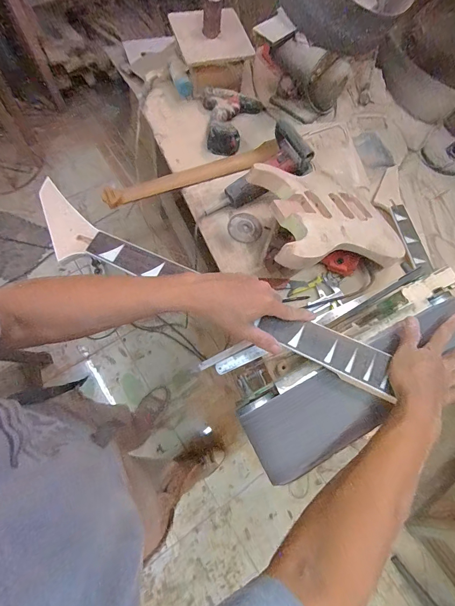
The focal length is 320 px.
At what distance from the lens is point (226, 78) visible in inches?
36.85

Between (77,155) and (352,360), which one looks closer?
(352,360)

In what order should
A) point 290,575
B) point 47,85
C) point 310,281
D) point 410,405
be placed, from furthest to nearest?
point 47,85, point 310,281, point 410,405, point 290,575

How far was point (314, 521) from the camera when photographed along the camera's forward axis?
0.31m

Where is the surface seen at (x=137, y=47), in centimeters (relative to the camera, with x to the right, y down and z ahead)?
(-40.4, -115.5, 144.5)

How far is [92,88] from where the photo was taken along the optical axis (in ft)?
5.68

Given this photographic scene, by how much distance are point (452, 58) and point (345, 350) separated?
109.0 centimetres

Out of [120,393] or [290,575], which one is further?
[120,393]

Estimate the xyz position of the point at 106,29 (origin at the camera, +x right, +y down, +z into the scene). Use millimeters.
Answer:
(-630, -1426, 1672)

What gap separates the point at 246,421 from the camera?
1.456ft

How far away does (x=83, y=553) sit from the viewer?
9.99 inches

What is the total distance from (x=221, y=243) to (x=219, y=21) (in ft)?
2.00

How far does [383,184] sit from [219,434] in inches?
42.53

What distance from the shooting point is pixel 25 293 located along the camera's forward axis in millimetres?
356

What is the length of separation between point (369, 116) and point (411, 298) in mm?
763

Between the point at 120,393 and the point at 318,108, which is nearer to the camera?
the point at 318,108

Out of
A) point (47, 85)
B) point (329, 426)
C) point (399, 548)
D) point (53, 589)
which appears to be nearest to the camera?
point (53, 589)

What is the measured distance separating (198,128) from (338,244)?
22.36 inches

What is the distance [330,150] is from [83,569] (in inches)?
42.01

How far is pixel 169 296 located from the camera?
0.39m

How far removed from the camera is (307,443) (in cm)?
43.5

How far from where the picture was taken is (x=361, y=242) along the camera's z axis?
0.69 metres

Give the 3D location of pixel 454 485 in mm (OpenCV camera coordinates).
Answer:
(943, 760, 1330)
